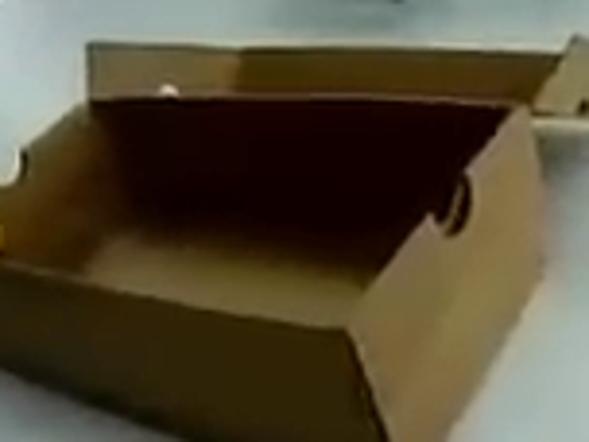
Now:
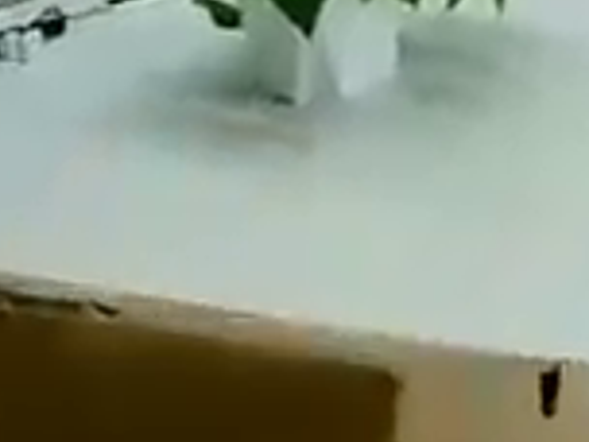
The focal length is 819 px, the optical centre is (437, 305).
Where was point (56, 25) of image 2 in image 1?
out of view
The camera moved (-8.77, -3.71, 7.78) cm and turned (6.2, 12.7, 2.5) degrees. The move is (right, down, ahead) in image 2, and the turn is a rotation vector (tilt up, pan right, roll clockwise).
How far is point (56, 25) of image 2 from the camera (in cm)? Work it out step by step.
Match in image 1: out of view, so can't triangulate
Estimated depth ≈ 114.4 cm
